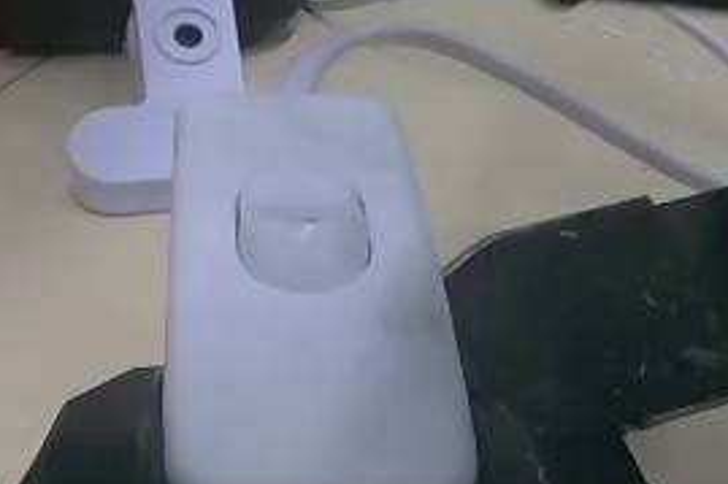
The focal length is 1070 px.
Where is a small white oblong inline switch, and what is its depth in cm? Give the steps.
Position in the image: (301, 223)
Opposite edges: (236, 232), (369, 232)
Size in the image = 369 − 236 = 133 px
Actual size ≈ 1.2 cm
Distance from the camera = focal length × actual size ÷ size in the image = 1070 × 1.2 ÷ 133 = 9.7 cm
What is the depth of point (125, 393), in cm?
8.7
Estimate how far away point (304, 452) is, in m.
0.08
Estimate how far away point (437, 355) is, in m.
0.08
